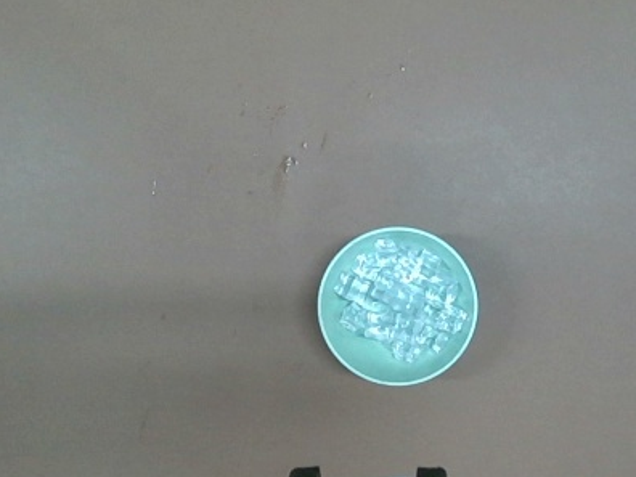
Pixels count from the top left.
1. Before the grasp: does the bowl seen at (347, 352) fit within a 71 mm grip aperture? Answer in JSON.
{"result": false}
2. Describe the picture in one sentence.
A pale green bowl holding clear, ice-like pieces sits on a brownish-grey surface with a few small specks, and two dark gripper tips show at the bottom edge.
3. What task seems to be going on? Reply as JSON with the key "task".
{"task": "possibly scooping or handling the clear pieces in the bowl"}
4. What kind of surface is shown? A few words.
A plain brownish-grey surface
